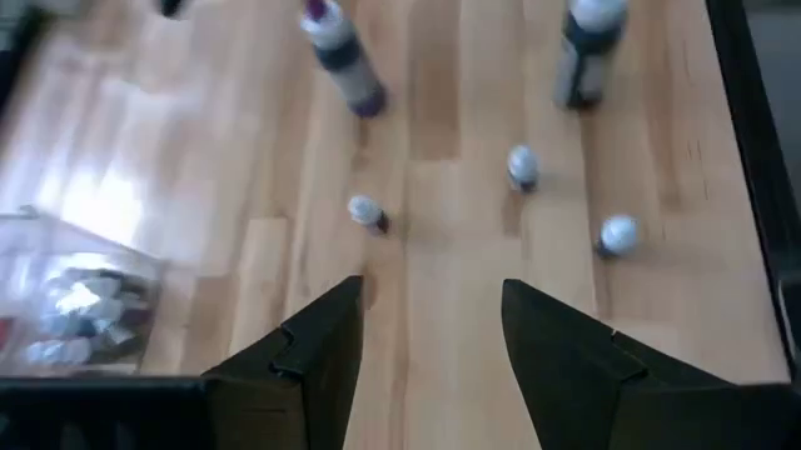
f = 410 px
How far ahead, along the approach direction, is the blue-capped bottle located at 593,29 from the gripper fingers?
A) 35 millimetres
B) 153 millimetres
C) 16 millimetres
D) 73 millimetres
B

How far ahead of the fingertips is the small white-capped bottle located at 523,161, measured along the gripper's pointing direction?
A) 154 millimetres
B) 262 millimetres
A

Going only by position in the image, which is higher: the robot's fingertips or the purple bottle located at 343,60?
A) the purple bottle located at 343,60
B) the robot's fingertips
A

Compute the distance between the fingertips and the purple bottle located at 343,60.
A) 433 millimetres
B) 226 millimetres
B

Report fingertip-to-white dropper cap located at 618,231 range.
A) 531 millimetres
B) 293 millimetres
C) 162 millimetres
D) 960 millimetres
C

